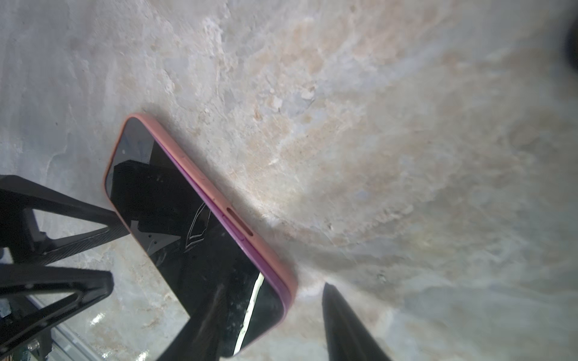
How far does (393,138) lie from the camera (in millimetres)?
88

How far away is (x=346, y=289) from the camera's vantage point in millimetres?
109

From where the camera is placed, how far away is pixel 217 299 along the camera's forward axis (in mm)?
83

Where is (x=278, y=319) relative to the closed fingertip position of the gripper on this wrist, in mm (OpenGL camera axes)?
(4, -17, -11)

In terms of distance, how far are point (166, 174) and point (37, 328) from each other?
0.098 m

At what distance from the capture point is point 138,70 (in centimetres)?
13.4

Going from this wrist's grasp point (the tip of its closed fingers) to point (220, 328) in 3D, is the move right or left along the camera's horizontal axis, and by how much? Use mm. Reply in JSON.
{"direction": "left", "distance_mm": 23}

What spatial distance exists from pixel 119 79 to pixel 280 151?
127mm

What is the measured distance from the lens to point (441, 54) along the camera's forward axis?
0.255 feet

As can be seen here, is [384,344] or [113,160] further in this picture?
[113,160]

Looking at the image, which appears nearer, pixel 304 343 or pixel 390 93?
pixel 390 93

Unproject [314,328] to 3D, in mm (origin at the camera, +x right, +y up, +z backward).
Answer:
(24, -82, -120)

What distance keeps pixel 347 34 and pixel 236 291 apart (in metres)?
0.133

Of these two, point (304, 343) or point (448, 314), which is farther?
point (304, 343)

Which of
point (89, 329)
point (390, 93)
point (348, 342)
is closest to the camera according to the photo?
point (348, 342)

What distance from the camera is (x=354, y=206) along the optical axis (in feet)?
0.326

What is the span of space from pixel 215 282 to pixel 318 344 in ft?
0.232

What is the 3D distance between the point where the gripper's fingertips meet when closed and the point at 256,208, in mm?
44

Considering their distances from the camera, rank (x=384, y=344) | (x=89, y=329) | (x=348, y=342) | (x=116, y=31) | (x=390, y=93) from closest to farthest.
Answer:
(x=348, y=342), (x=390, y=93), (x=384, y=344), (x=116, y=31), (x=89, y=329)

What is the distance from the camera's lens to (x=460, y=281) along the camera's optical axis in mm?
89

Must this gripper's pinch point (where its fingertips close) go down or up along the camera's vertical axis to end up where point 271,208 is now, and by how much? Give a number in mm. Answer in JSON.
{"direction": "up", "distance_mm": 36}

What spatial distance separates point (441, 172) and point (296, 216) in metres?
0.067

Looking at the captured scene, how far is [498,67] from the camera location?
0.073 m

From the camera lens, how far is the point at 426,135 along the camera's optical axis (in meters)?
0.084

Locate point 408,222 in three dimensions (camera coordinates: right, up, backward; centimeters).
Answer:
(6.2, -1.8, -9.2)

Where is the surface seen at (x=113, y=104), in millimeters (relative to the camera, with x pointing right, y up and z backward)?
(-117, 52, -148)
